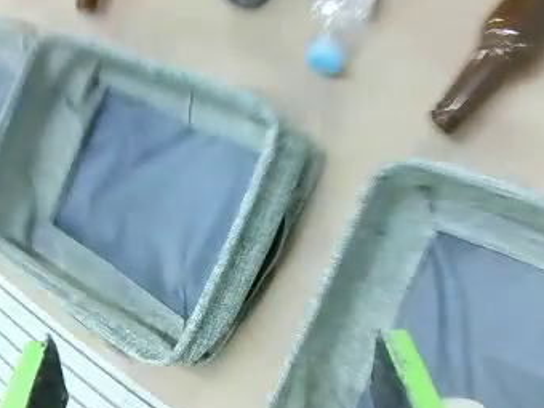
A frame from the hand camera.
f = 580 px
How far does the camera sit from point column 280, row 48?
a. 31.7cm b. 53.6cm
b
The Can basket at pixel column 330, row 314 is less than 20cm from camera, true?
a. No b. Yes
a
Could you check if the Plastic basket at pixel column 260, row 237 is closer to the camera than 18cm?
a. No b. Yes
a
